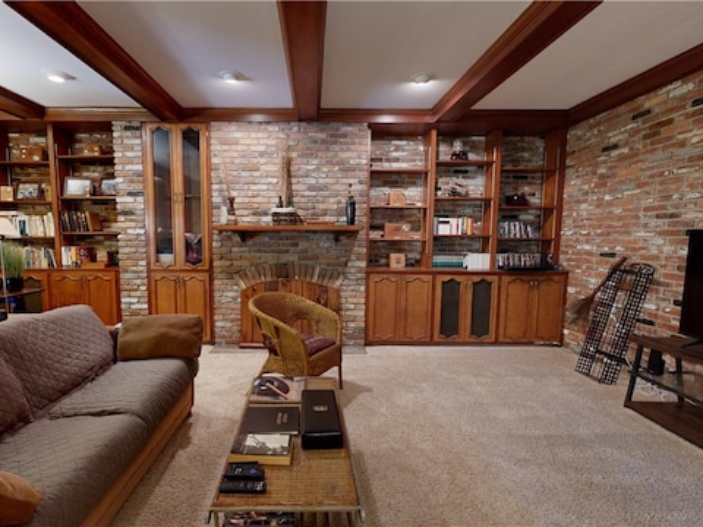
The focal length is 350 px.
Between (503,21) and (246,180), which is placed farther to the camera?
(246,180)

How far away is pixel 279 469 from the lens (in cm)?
132

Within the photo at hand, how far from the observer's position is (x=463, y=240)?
4525 mm

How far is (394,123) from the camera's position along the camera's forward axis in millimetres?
3919

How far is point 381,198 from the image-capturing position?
434 centimetres

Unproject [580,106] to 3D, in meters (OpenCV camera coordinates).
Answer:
(2.32, -1.63, 3.88)

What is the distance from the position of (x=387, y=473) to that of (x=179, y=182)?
3.45 m

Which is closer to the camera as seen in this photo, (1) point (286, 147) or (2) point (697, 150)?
(2) point (697, 150)

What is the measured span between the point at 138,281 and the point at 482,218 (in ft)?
13.7

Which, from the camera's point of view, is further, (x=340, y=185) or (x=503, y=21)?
(x=340, y=185)

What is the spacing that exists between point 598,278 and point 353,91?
124 inches

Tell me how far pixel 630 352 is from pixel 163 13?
4666 millimetres

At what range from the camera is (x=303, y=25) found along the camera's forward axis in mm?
2005

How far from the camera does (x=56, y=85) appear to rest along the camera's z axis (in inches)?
114

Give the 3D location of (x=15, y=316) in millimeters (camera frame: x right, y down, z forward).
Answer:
(-2024, 322, 1864)

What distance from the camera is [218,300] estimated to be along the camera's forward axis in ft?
12.7

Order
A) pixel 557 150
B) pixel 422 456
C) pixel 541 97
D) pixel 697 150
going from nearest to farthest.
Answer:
pixel 422 456, pixel 697 150, pixel 541 97, pixel 557 150

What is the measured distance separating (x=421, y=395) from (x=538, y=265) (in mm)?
2343

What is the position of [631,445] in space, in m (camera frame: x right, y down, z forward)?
(1.70, 1.12, 2.35)

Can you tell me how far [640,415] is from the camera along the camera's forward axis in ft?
9.01

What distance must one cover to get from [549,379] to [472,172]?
8.15ft

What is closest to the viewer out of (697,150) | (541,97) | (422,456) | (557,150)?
(422,456)

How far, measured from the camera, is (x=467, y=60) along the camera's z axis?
2.83 meters
